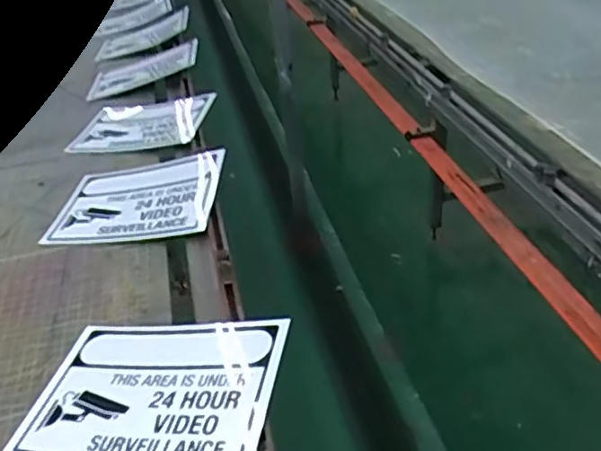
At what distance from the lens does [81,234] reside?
3.978ft

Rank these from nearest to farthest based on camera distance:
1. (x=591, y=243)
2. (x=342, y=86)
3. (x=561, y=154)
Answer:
1. (x=591, y=243)
2. (x=561, y=154)
3. (x=342, y=86)

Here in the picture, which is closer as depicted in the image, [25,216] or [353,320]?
[25,216]

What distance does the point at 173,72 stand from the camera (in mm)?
1714

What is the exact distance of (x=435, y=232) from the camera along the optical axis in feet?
7.226

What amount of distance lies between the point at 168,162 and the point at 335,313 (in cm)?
97.7

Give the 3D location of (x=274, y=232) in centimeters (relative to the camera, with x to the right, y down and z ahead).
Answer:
(-9.5, 2.5, 223.9)

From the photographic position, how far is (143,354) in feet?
3.054

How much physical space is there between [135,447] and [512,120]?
1108mm

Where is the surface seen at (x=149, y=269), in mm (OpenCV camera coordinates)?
(-275, 81, 1119)

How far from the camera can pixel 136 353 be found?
0.933 m

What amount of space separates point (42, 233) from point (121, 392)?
0.490 m

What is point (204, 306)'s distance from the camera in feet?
3.249

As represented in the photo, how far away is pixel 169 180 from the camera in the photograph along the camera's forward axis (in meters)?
1.297

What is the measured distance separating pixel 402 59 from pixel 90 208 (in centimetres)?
94.1

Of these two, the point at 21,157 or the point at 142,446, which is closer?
the point at 142,446

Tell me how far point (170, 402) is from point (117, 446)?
86 mm

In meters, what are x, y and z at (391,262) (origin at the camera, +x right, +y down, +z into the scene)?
(0.344, 0.142, 2.334)

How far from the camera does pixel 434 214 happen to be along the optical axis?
2.198 meters

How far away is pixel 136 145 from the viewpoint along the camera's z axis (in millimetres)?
1472

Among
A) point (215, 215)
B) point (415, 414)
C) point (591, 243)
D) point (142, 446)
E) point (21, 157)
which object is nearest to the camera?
point (142, 446)

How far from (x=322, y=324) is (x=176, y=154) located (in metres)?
0.862

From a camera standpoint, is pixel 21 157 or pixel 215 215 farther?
pixel 21 157
